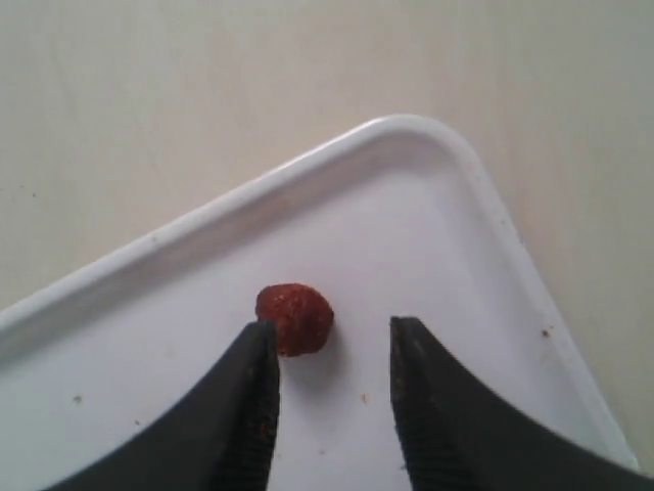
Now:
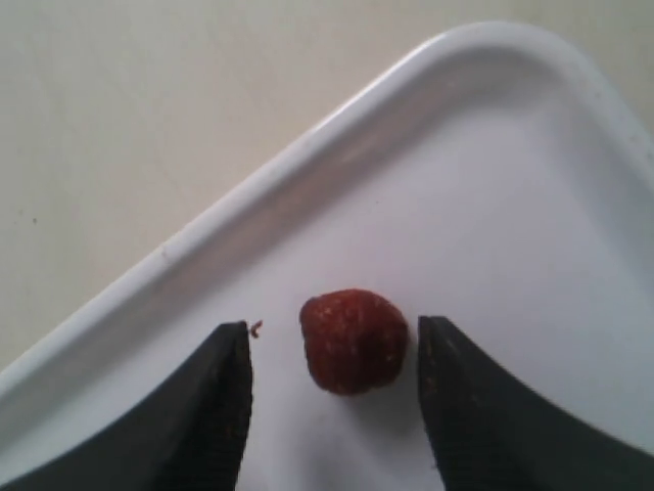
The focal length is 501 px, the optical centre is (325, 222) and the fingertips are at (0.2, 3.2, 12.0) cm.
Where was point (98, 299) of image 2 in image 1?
[94, 265]
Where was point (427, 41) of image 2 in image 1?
[372, 120]
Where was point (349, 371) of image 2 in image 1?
[292, 340]
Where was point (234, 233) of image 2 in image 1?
[213, 230]
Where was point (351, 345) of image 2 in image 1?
[295, 322]
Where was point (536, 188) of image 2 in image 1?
[431, 232]
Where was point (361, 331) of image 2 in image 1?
[304, 314]
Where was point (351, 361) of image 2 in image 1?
[294, 333]
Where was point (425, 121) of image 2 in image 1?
[363, 174]
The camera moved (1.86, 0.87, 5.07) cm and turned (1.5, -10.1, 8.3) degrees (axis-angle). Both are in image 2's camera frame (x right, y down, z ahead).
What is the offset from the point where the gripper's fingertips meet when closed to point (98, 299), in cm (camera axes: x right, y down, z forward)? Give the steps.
In image 1: (94, 265)
Lens distortion: small
With the camera's turn undone = (94, 265) rotated by (-1.5, 10.1, -8.3) degrees = (202, 300)
Shift in x = 202 − 98 = 104 px
Pixels from centre = 202 − 325 = -123 px
Depth = (focal length × move right − pixels from centre × move ahead) ÷ shift = (501 × 1.86 − (-123) × 5.07) ÷ 104 = (931.86 − (-623.61)) ÷ 104 = 1555.47 ÷ 104 = 15.0 cm
Right of the camera = (x − centre x) × depth ÷ focal length = (98 − 325) × 15.0 ÷ 501 = -6.8 cm
Down from the camera = (y − centre y) × depth ÷ focal length = (299 − 222) × 15.0 ÷ 501 = 2.3 cm
From the fingertips = (right, down, depth) − fingertips = (-6.8, 2.3, 15.0) − (0.2, 3.2, 12.0) = (-7.0, -0.9, 3.0) cm
Is that point where the fingertips would close? no
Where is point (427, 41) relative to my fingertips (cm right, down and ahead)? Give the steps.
In image 1: (372, 120)
Lens distortion: small
With the camera's turn undone = (372, 120) rotated by (-1.5, 10.1, -8.3) degrees = (448, 118)
Shift in y = 118 − 41 = 77 px
Pixels from centre = 118 − 222 = -104 px
Depth = (focal length × move down − pixels from centre × move ahead) ÷ shift = (501 × 0.87 − (-104) × 5.07) ÷ 77 = (435.87 − (-527.28)) ÷ 77 = 963.15 ÷ 77 = 12.5 cm
Right of the camera = (x − centre x) × depth ÷ focal length = (427 − 325) × 12.5 ÷ 501 = 2.5 cm
Down from the camera = (y − centre y) × depth ÷ focal length = (41 − 222) × 12.5 ÷ 501 = -4.5 cm
From the fingertips = (right, down, depth) − fingertips = (2.5, -4.5, 12.5) − (0.2, 3.2, 12.0) = (2.3, -7.7, 0.5) cm
Is that point where the fingertips would close? no
